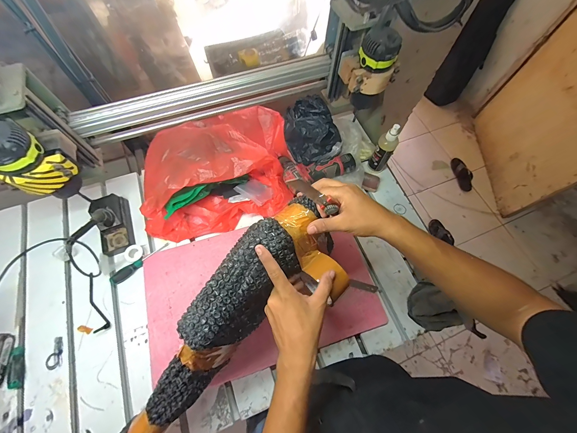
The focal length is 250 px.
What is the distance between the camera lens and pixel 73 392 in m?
0.54

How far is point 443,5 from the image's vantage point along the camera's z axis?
2.690 ft

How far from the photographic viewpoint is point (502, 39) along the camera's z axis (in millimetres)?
1527

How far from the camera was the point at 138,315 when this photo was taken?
0.59 m

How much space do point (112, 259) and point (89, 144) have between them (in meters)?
0.29

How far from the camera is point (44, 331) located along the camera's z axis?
57.2 centimetres

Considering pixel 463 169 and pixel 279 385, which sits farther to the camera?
pixel 463 169

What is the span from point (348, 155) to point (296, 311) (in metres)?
0.49

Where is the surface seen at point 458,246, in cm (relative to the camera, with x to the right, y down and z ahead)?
(101.4, 17.6, 148.0)

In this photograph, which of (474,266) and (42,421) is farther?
(42,421)

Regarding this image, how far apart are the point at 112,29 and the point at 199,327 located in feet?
3.60

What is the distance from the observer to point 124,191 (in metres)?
0.72

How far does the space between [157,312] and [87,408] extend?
22.1 cm

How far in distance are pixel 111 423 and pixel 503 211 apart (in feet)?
6.61

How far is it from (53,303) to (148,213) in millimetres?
318

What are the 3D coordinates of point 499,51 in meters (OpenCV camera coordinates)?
(1.303, -1.020, 1.537)

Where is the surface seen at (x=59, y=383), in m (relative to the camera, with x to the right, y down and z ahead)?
(-0.496, 0.362, 0.539)

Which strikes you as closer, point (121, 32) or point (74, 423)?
point (74, 423)

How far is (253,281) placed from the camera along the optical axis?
36.2cm

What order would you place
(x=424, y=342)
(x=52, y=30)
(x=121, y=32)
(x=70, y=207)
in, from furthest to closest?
(x=424, y=342) → (x=121, y=32) → (x=70, y=207) → (x=52, y=30)

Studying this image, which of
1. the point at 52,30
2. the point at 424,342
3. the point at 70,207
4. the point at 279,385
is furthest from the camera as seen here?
the point at 424,342

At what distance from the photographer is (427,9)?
867mm

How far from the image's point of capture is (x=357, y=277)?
646 millimetres
